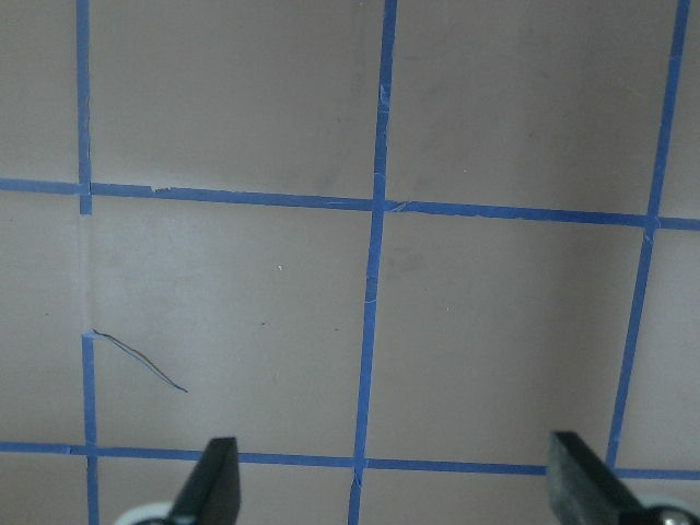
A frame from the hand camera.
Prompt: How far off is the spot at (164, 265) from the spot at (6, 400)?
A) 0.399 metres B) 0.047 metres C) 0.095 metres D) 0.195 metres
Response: D

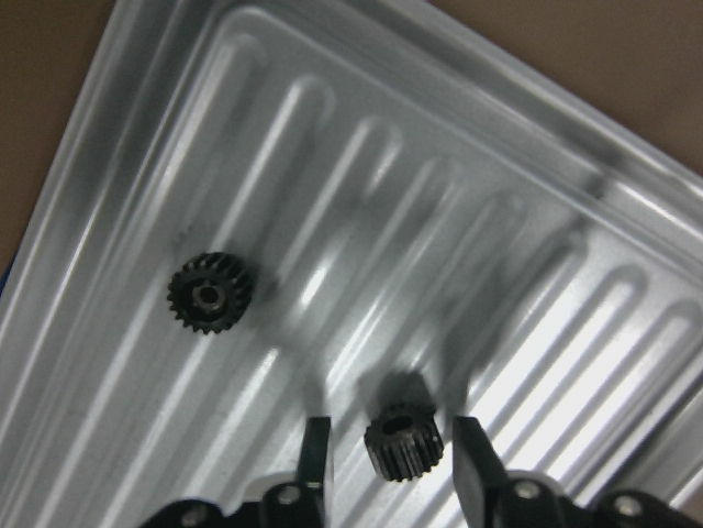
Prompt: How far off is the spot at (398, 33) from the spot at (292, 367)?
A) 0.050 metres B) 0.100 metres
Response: B

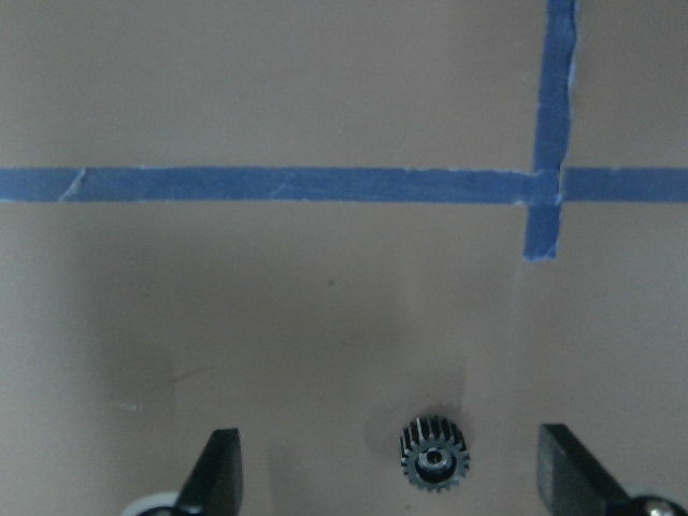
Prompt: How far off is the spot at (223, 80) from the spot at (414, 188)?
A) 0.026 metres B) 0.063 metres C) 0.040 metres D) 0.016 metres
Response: B

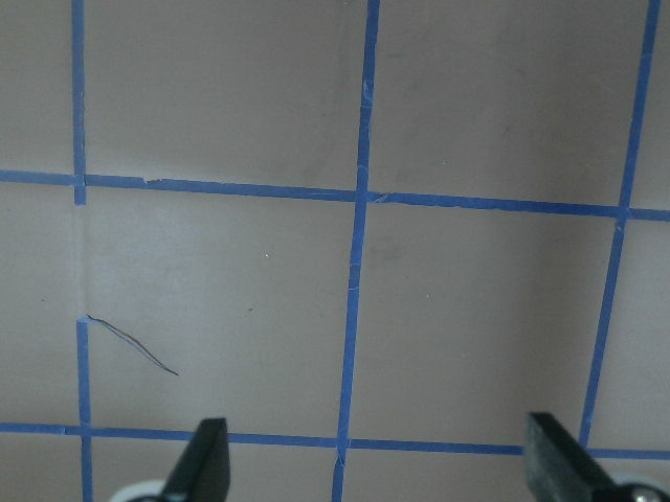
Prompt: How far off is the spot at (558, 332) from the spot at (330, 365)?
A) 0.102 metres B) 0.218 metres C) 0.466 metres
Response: B

